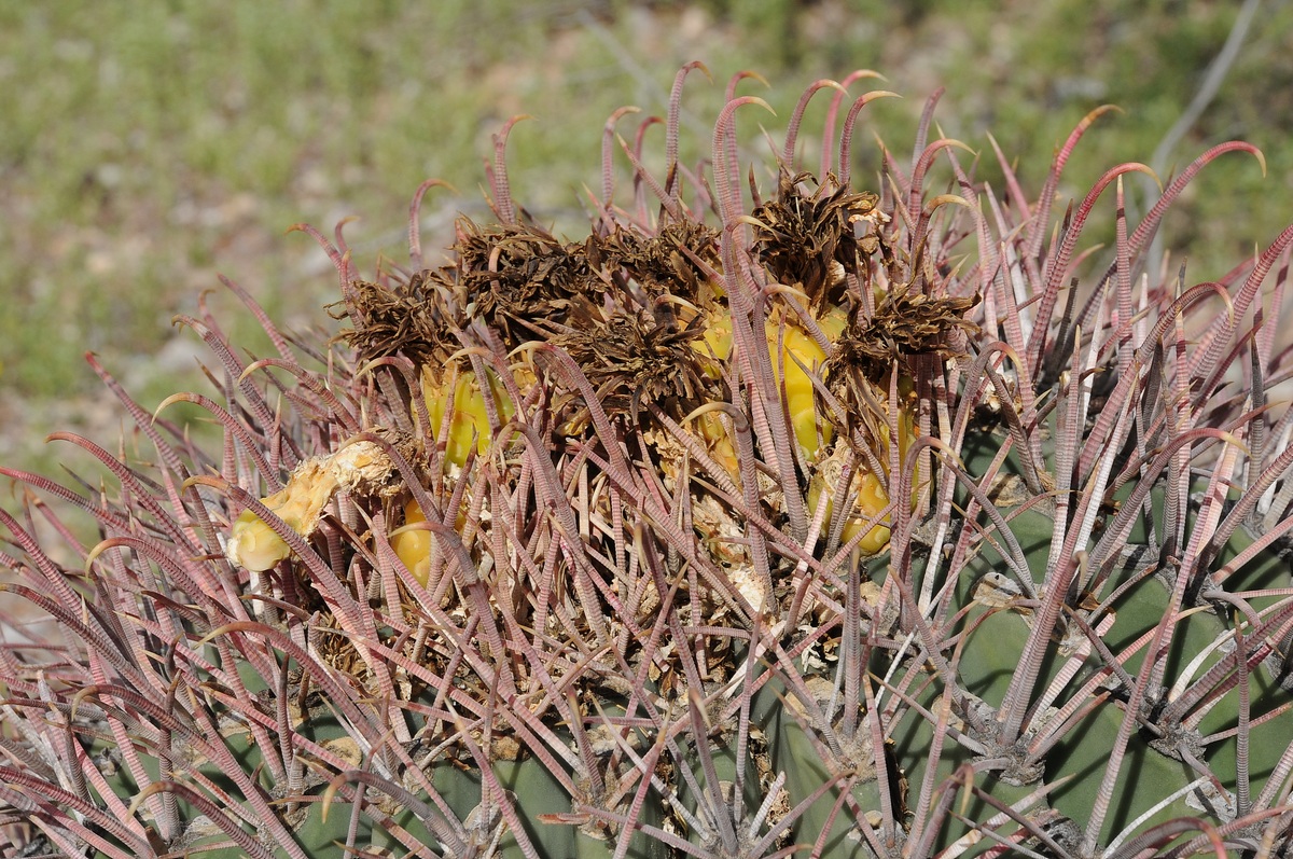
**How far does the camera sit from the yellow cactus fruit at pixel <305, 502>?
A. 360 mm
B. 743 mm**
A

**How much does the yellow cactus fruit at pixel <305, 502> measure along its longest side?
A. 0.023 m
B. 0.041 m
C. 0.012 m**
B

